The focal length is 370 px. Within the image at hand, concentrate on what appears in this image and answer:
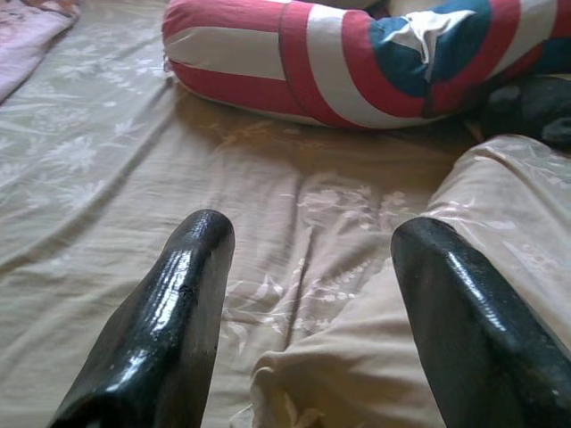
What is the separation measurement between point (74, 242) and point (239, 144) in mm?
308

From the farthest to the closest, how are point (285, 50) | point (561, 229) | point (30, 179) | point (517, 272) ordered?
point (285, 50) > point (30, 179) > point (561, 229) > point (517, 272)

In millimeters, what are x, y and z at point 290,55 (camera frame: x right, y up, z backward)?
(6, 263, -593)

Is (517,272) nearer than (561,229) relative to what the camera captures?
Yes

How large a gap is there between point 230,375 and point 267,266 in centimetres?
14.2

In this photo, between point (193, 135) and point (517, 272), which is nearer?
point (517, 272)

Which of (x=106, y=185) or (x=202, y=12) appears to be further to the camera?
(x=202, y=12)

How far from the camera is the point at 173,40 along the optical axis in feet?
2.125

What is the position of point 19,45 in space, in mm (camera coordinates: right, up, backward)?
(-532, 337, -714)

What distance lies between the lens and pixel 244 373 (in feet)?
1.208

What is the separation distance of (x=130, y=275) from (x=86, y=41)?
2.281 feet

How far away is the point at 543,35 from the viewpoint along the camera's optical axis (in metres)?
0.587

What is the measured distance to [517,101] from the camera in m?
0.584

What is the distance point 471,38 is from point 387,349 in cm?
54.5

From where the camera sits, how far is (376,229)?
0.542 m

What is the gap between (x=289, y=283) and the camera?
17.66 inches

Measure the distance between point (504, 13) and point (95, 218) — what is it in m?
0.707

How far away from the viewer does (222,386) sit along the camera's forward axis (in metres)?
0.356

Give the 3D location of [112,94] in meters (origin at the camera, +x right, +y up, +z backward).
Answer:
(-0.343, 0.238, -0.706)

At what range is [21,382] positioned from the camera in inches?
13.33

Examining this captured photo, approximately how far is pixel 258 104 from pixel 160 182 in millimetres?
235

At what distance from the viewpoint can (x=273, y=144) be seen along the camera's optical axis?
0.653 m

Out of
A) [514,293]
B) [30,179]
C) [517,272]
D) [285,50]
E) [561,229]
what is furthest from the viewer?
[285,50]
